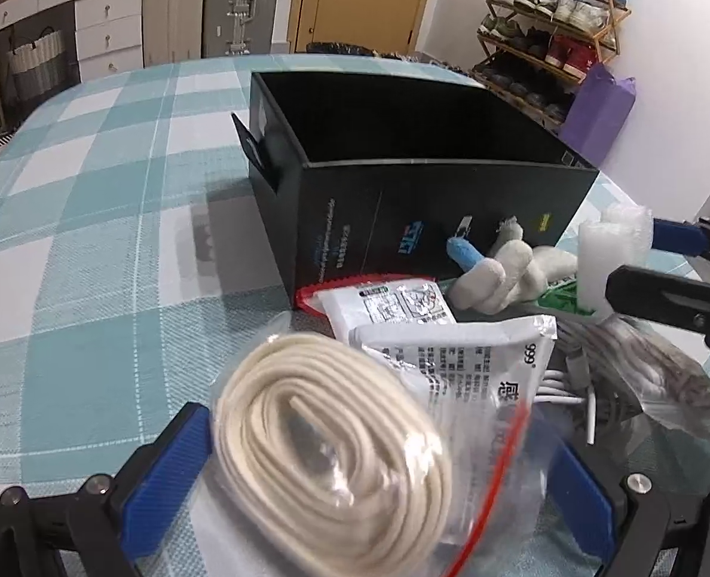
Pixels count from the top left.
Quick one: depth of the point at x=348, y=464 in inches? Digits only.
3.5

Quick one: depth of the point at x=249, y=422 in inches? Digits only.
3.9

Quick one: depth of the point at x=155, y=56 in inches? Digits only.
51.1

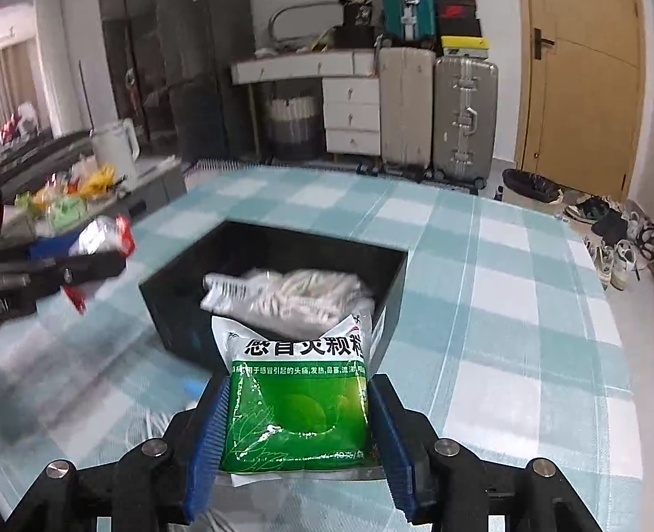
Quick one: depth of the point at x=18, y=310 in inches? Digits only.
4.3

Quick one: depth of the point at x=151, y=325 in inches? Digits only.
11.7

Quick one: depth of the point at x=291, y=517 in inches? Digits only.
6.2

